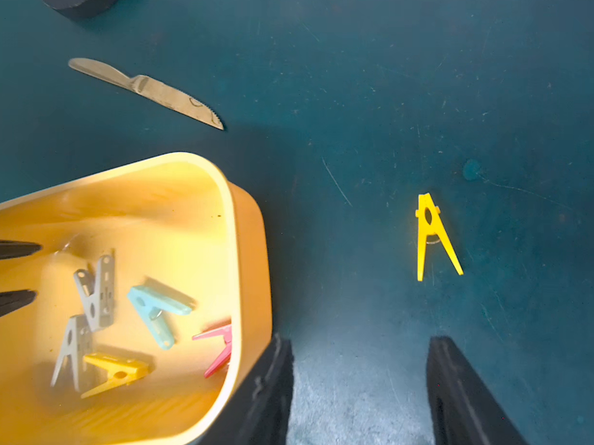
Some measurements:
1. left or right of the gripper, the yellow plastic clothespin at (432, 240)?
right
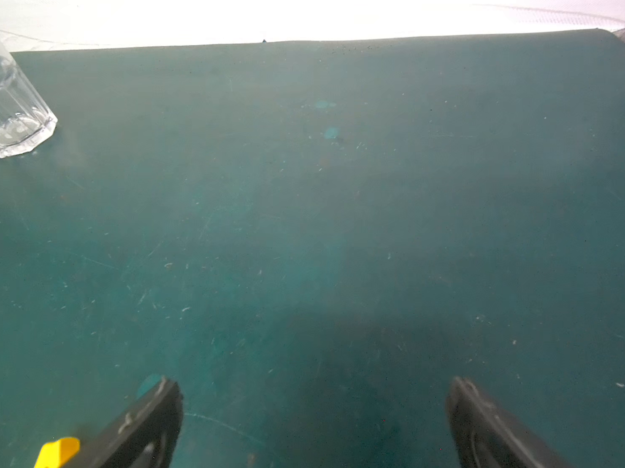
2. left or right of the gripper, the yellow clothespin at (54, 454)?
left
